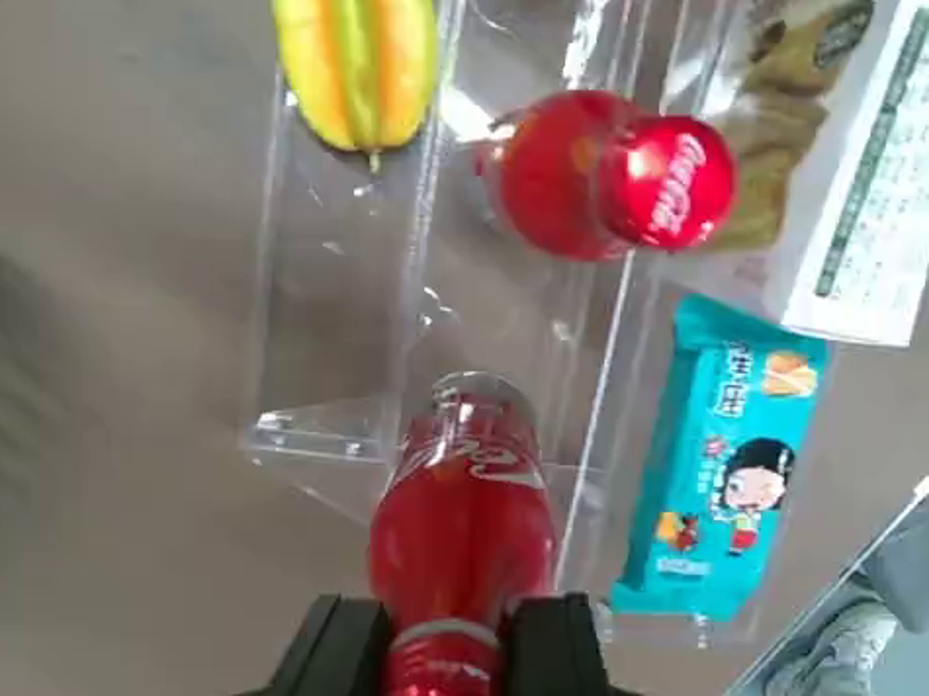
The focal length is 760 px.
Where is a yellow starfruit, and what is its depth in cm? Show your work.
Pixel: (353, 34)
Opposite edges: (278, 43), (439, 43)
Apparent size = 439 - 278 = 161 px
Actual size ~ 7.0 cm
Distance from the camera = focal length * actual size / apparent size = 760 * 7.0 / 161 = 33.0 cm
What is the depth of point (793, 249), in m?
0.185
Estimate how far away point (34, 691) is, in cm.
44.8
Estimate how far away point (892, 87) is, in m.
0.169
